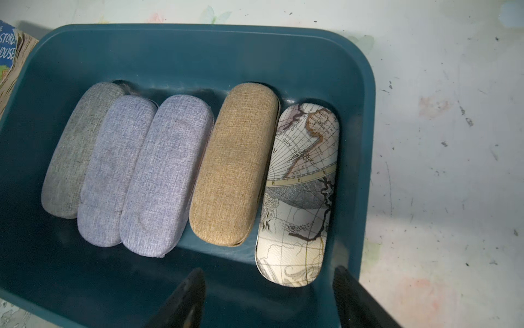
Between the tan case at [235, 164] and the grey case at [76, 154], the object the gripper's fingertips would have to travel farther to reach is the grey case.
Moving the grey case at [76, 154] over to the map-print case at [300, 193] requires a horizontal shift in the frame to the right.
